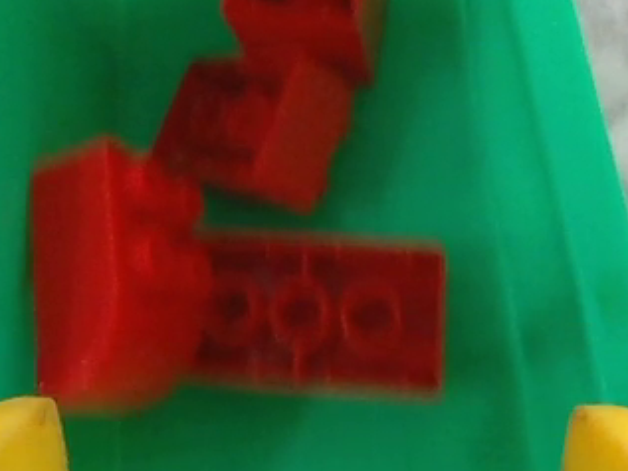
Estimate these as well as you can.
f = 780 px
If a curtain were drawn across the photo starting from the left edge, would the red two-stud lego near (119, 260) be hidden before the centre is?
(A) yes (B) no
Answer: A
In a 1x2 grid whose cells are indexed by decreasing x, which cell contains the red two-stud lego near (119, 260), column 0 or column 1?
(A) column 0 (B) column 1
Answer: B
